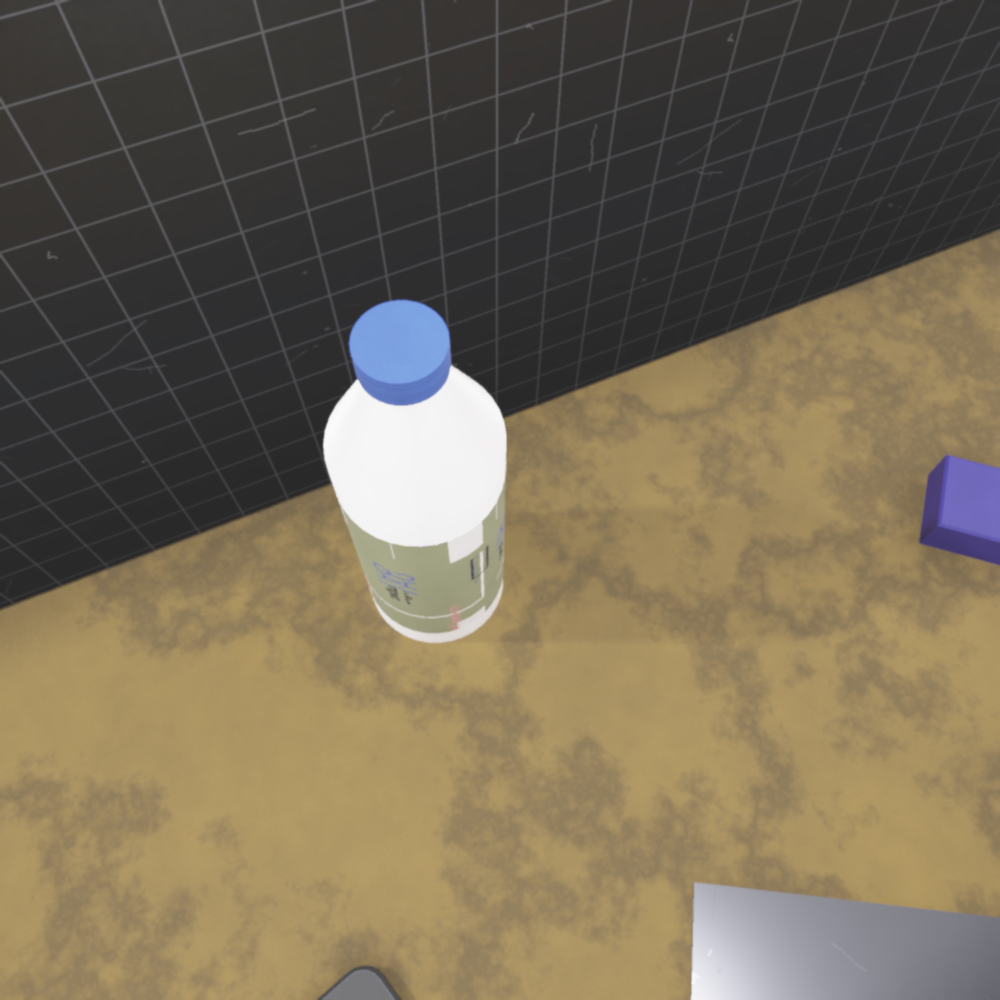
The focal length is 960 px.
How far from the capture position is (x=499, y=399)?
0.734m

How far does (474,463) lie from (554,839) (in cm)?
19.2

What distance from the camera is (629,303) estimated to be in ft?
2.269

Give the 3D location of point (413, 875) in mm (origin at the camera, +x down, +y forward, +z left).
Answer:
(164, 417, 38)

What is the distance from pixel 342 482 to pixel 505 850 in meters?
0.192

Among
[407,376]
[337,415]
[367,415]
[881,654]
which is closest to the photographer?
[407,376]

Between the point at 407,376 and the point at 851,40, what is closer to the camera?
the point at 407,376

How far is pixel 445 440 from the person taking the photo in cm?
31.4

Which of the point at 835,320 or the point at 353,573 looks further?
the point at 835,320

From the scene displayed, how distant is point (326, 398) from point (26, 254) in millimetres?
228

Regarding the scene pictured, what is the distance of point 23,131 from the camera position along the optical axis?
1.256ft

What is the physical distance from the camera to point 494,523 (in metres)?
0.372

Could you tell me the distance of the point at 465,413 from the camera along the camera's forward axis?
31.8 centimetres

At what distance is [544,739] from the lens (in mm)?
442

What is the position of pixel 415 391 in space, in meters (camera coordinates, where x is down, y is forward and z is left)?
(-0.033, 0.288, 0.025)

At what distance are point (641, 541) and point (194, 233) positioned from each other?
26.7 centimetres

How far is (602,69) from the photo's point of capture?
484 mm
